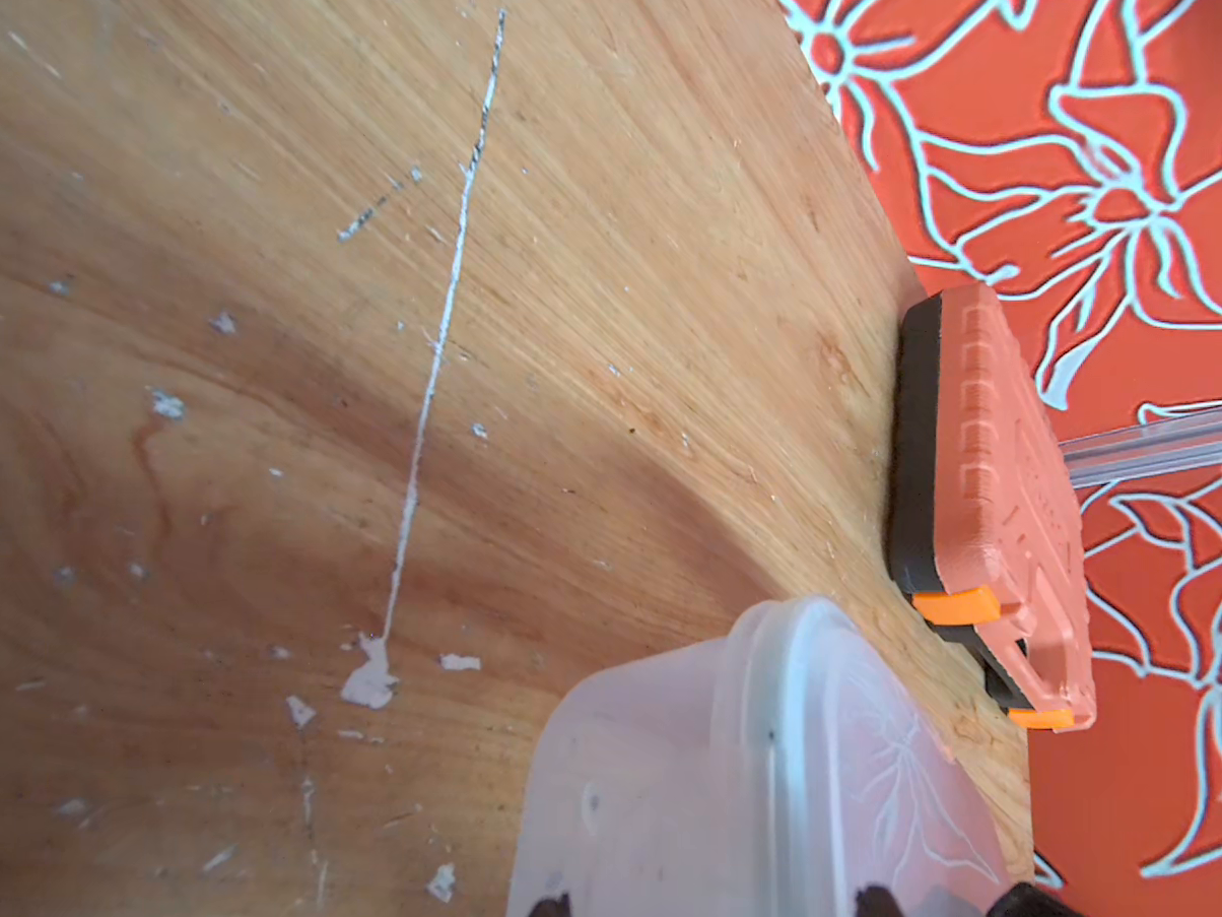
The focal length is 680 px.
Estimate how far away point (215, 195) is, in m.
0.127
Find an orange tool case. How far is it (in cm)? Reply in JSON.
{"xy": [989, 570], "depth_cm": 33.8}
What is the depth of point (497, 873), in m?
0.155
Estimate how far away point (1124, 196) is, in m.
0.463
